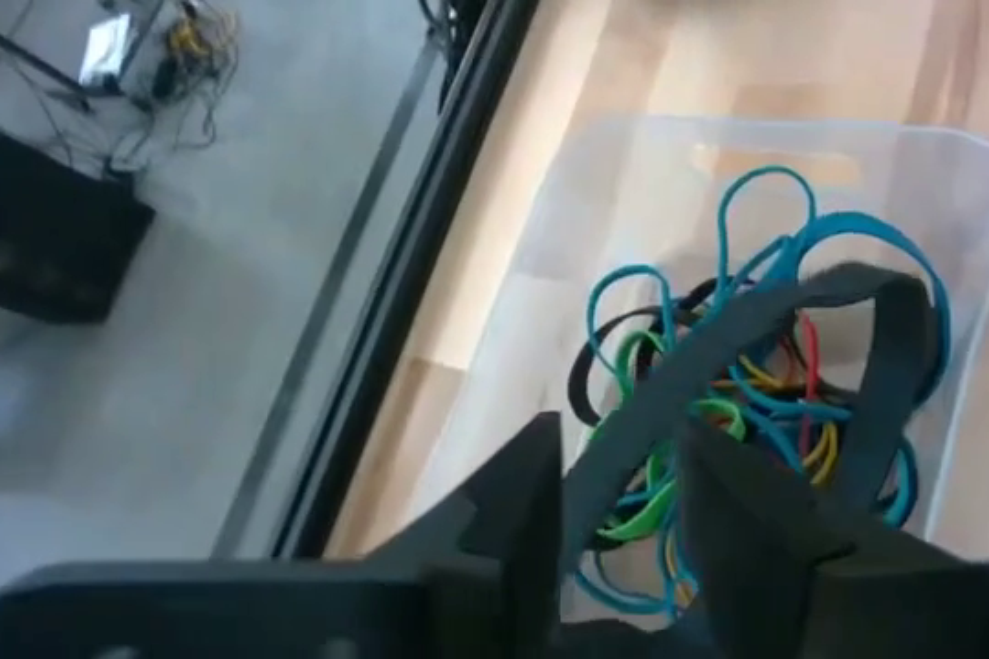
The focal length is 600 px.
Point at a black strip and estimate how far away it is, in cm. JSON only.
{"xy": [427, 216], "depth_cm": 32.1}
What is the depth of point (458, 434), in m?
0.285
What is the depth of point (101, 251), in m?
2.088
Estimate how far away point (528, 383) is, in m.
0.278
